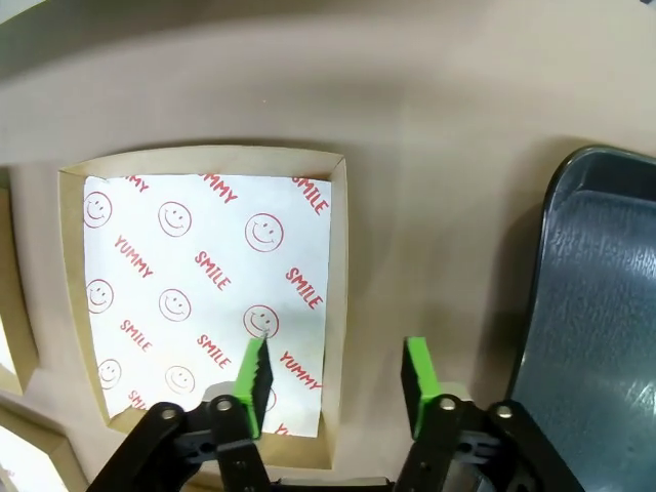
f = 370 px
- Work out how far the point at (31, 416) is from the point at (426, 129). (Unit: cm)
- 35.7 cm
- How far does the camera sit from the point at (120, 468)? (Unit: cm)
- 7.0 cm
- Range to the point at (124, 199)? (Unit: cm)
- 16.2 cm
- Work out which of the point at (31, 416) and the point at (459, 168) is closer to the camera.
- the point at (459, 168)
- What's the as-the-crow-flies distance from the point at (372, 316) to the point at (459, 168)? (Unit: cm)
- 7.7 cm
